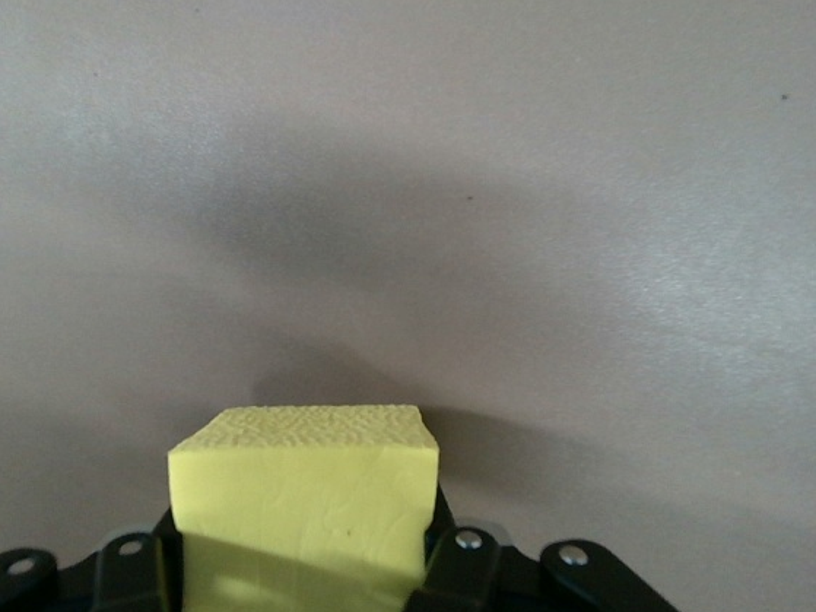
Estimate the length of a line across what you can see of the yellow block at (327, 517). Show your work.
Physical span ≈ 5.7 cm
Edges: (174, 517), (431, 517)
Span in pixels = 431 − 174 = 257 px
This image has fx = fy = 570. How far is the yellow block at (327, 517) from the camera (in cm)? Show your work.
Distance from the camera = focal length × physical span ÷ span in pixels = 570 × 5.7 ÷ 257 = 12.6 cm
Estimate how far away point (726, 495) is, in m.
0.17
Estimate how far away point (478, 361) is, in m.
0.18
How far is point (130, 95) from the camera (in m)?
0.21
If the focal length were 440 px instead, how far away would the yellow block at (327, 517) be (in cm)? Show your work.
Distance from the camera = focal length × physical span ÷ span in pixels = 440 × 5.7 ÷ 257 = 9.8 cm
